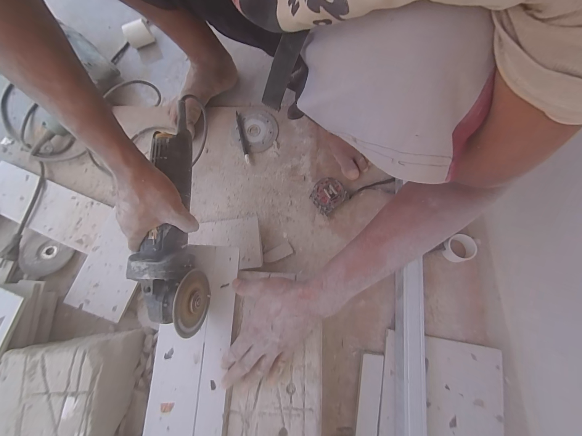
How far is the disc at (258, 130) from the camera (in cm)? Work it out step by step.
Edges: (232, 130), (278, 130)
True span parallel to the image plane ~ 10.4 cm
Span in the image = 278 - 232 = 46 px
Focal length ~ 250 px
Distance from the camera = focal length * true span / span in the image = 250 * 10.4 / 46 = 56.5 cm
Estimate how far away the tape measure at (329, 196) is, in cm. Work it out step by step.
Edges: (315, 205), (341, 183)
True span parallel to the image plane ~ 6.9 cm
Span in the image = sqrt((341 - 315)**2 + (205 - 183)**2) = 34 px
Distance from the camera = focal length * true span / span in the image = 250 * 6.9 / 34 = 50.7 cm
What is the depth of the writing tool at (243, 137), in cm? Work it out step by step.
Edges: (237, 111), (248, 164)
True span parallel to the image plane ~ 11.9 cm
Span in the image = sqrt((248 - 237)**2 + (164 - 111)**2) = 54 px
Distance from the camera = focal length * true span / span in the image = 250 * 11.9 / 54 = 55.1 cm
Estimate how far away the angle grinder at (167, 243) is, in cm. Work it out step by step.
Edges: (155, 131), (180, 337)
True span parallel to the image plane ~ 29.4 cm
Span in the image = sqrt((180 - 155)**2 + (337 - 131)**2) = 208 px
Distance from the camera = focal length * true span / span in the image = 250 * 29.4 / 208 = 35.3 cm
